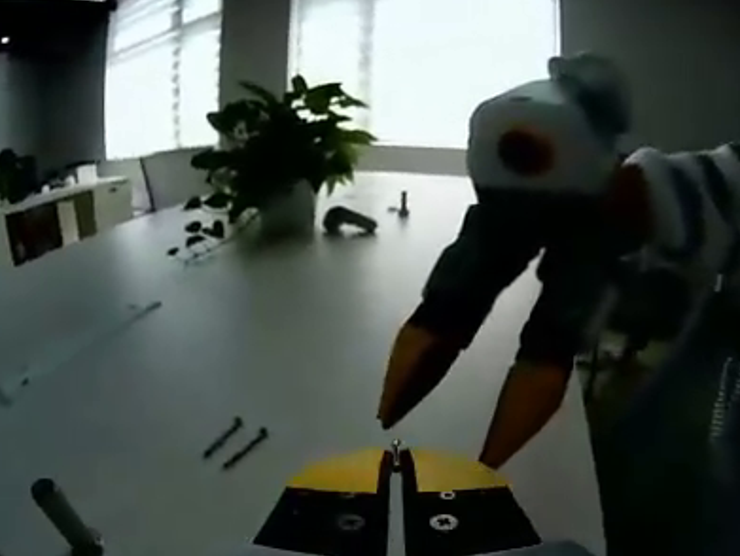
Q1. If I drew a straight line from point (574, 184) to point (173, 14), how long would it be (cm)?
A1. Roughly 396.0 cm.

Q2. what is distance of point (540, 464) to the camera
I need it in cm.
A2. I'd estimate 27.1 cm.

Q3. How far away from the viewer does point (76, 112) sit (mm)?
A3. That's 3437 mm.

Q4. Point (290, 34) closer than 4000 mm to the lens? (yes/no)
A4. Yes.

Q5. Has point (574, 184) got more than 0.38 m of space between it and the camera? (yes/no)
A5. No.

